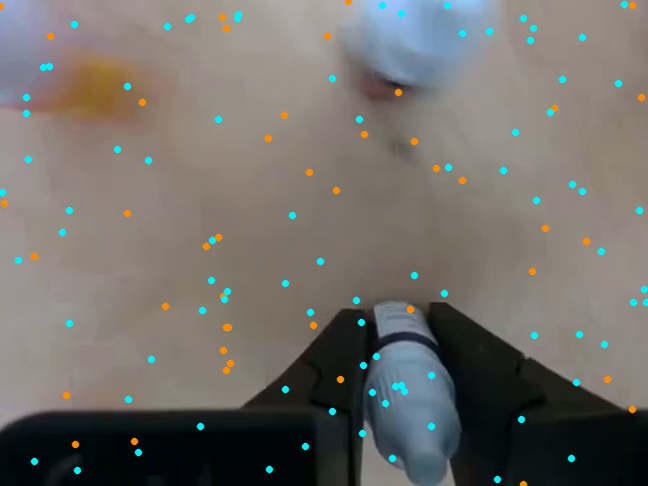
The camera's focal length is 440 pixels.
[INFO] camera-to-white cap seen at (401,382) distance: 7.4 centimeters
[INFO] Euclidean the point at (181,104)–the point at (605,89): 10.5 centimeters
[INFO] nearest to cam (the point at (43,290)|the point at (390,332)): The point at (390,332)
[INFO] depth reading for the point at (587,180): 10.8 centimeters
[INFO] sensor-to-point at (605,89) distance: 10.4 centimeters
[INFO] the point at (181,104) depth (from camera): 10.7 centimeters
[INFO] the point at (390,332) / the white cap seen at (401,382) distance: 1.7 centimeters
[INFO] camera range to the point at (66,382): 12.1 centimeters
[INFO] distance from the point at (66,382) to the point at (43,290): 2.6 centimeters
